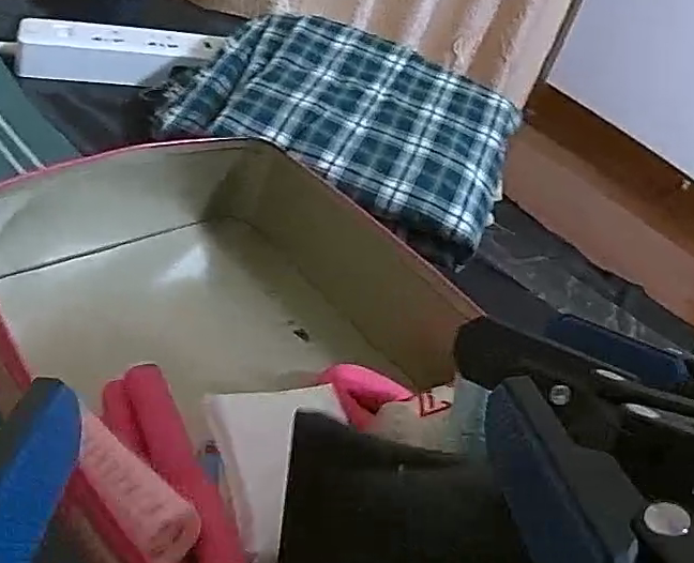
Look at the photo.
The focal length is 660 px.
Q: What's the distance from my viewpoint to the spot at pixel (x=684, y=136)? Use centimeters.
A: 231.7
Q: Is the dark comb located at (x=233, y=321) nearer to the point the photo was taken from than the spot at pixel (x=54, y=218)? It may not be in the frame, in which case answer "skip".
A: skip
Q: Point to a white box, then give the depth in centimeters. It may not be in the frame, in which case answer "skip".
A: (x=259, y=441), 22.9 cm
